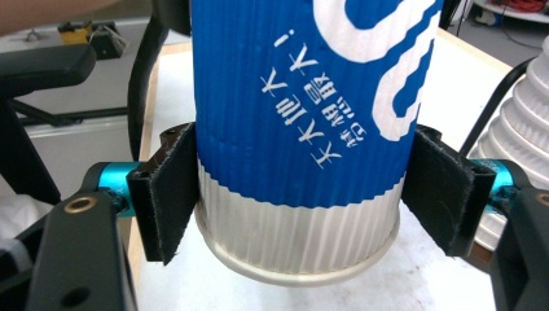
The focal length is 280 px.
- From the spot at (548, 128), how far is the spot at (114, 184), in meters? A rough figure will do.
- 0.21 meters
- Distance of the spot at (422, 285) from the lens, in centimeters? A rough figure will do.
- 20 centimeters
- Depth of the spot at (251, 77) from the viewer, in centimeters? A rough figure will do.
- 7 centimeters
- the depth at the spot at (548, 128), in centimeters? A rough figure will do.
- 15 centimeters
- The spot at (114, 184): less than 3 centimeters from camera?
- no
